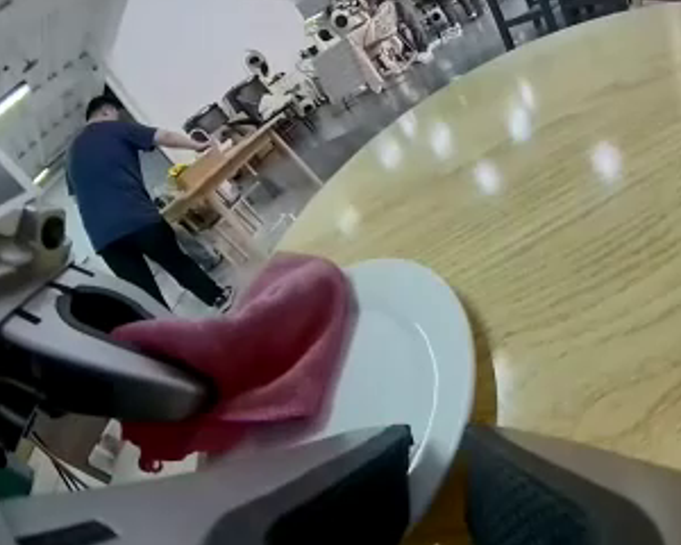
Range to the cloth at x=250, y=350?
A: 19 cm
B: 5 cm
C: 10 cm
A: 19 cm
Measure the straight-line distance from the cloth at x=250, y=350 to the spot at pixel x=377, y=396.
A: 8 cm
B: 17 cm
A: 8 cm
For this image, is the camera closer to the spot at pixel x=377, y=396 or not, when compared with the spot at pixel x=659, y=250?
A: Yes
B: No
B: No
